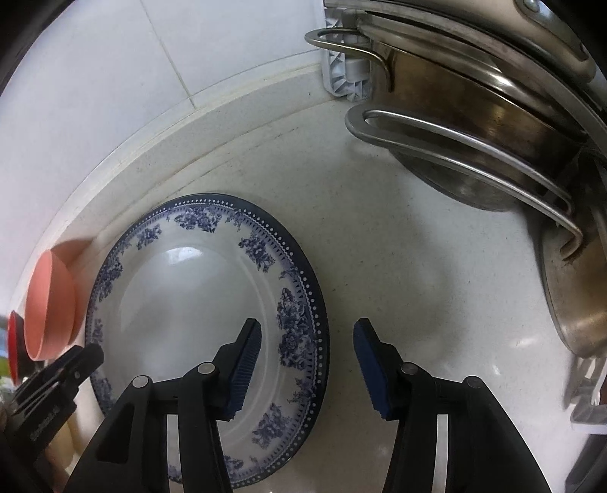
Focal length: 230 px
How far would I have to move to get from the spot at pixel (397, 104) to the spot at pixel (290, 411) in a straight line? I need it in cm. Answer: 18.2 cm.
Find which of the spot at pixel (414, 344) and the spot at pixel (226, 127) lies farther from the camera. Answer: The spot at pixel (226, 127).
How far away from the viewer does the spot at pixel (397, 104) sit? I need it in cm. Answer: 11.0 cm.
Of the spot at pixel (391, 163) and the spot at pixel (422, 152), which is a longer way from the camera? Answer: The spot at pixel (391, 163).
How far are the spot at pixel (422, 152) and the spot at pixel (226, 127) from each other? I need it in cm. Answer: 18.0 cm.
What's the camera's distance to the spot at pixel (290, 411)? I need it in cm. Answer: 10.1 cm.
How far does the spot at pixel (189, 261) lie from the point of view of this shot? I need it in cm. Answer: 15.6 cm.
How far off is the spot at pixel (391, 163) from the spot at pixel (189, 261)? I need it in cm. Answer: 17.1 cm.
